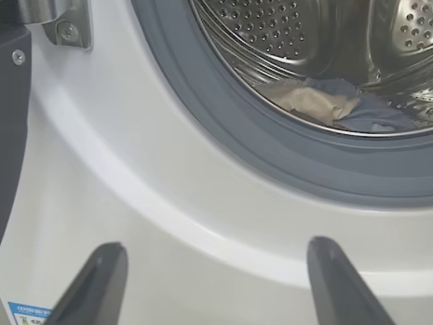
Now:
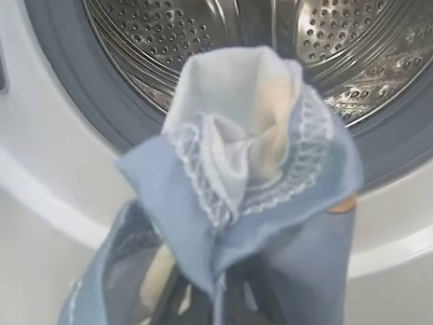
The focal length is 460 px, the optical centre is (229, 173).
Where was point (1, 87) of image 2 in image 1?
[85, 45]
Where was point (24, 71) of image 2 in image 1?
[112, 30]
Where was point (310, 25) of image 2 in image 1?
[411, 10]
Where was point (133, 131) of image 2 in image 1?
[219, 107]
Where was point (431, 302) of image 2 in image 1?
out of view
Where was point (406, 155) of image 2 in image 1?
out of view
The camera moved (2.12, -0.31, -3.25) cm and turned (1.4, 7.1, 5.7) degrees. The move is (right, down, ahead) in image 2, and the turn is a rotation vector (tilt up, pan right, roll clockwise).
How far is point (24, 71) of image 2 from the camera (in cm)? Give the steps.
In image 1: (112, 30)
Lens distortion: small
With the camera's turn undone = (112, 30) rotated by (-1.4, -7.1, -5.7) degrees = (36, 52)
Parallax in y = 52 - 71 = -19 px
Pixels from centre = 52 - 173 = -121 px
Depth = (focal length * move down - pixels from centre * move ahead) / parallax = (460 * (-0.31) - (-121) * (-3.25)) / (-19) = (-142.6 - 393.25) / (-19) = -535.85 / (-19) = 28.2 cm
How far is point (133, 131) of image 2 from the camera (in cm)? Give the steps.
In image 1: (219, 107)
Lens distortion: small
With the camera's turn undone = (219, 107) rotated by (-1.4, -7.1, -5.7) degrees = (156, 122)
Parallax in x = 156 - 133 = 23 px
Pixels from centre = 156 - 229 = -73 px
Depth = (focal length * move right - pixels from centre * move ahead) / parallax = (460 * 2.12 - (-73) * (-3.25)) / 23 = (975.2 - 237.25) / 23 = 737.95 / 23 = 32.1 cm
